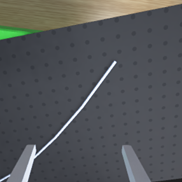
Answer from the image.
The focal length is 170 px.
Checking: how far is pixel column 5, row 35 from my camera right now? Answer in inches.

8.0 inches

If I'm looking through this camera, how far away is pixel column 166, row 108? Answer in inches.

10.5 inches

dist pixel column 5, row 35 to pixel column 166, row 108? Answer in inches.

9.6 inches

Need depth of pixel column 110, row 140 from the camera. Answer in inches.

11.2 inches

